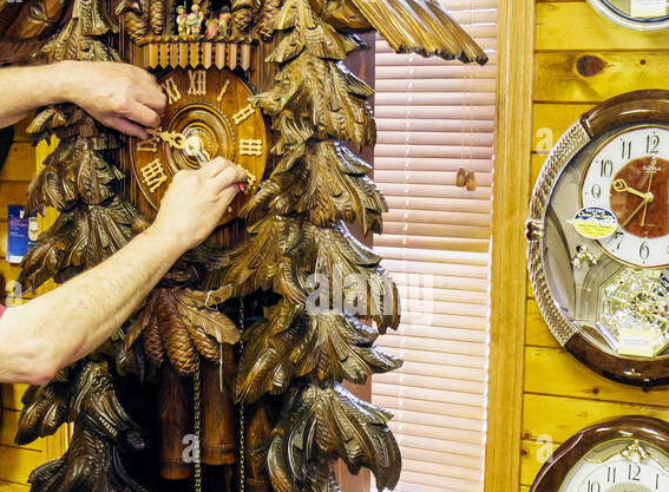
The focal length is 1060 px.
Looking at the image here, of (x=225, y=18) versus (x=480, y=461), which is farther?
(x=480, y=461)

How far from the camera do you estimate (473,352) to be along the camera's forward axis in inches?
94.0

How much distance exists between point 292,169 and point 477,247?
0.78 meters

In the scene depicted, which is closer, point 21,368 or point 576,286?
point 21,368

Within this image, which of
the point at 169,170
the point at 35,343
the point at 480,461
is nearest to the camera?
the point at 35,343

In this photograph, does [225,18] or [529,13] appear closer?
[225,18]

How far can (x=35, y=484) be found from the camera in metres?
1.92

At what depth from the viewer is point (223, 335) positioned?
5.76ft

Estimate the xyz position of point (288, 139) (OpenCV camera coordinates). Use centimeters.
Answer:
(-7, -16, 167)

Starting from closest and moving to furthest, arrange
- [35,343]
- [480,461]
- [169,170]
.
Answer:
[35,343] < [169,170] < [480,461]

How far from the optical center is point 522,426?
2188 mm

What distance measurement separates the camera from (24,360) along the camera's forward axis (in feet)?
5.18

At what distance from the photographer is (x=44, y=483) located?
1914mm

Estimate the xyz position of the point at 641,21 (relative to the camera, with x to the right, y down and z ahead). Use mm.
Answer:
(570, -413, 1997)

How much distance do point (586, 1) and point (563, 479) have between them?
3.09 feet

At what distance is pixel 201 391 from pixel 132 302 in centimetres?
30

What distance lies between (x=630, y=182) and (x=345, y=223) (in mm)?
611

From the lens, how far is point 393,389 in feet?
8.17

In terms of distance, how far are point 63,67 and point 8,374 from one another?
57cm

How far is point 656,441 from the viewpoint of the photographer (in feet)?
6.51

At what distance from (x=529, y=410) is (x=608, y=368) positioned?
23 centimetres

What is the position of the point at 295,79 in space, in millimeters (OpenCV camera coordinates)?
(-59, -255, 1680)

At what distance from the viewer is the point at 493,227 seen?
2224mm
